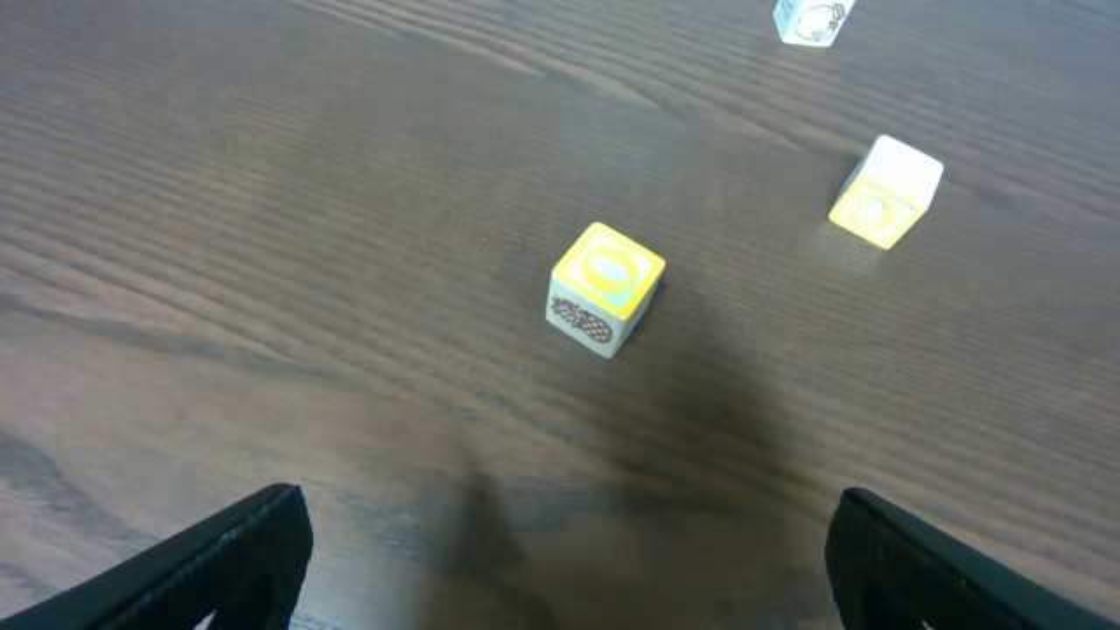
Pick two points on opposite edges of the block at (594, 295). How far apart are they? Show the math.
Physical span: about 4.0 cm
Endpoints: (569, 335), (631, 240)
Apparent span = sqrt((631 - 569)^2 + (335 - 240)^2) = 113 px
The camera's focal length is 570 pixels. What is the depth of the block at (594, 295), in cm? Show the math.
Depth = focal length * physical span / apparent span = 570 * 4.0 / 113 = 20.2 cm
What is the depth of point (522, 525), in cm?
17.7
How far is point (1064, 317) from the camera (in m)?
0.243
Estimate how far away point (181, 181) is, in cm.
23.0
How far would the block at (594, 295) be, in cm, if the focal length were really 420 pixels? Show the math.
Depth = focal length * physical span / apparent span = 420 * 4.0 / 113 = 14.9 cm
